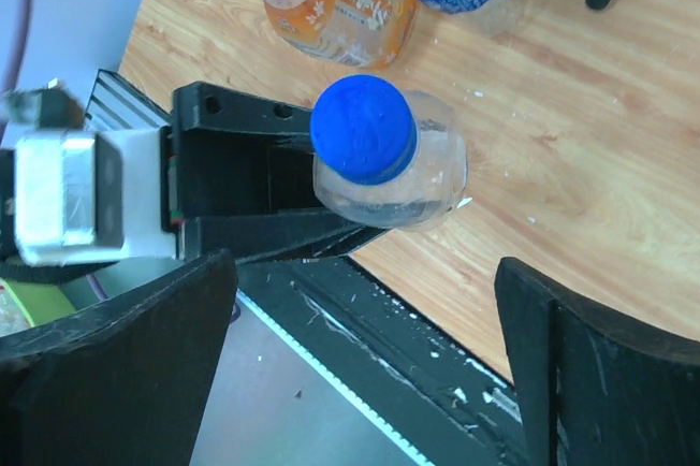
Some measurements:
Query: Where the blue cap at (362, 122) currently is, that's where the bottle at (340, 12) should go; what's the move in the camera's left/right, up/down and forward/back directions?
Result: right: 0.028 m, down: 0.133 m and back: 0.242 m
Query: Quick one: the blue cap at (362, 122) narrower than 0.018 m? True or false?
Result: false
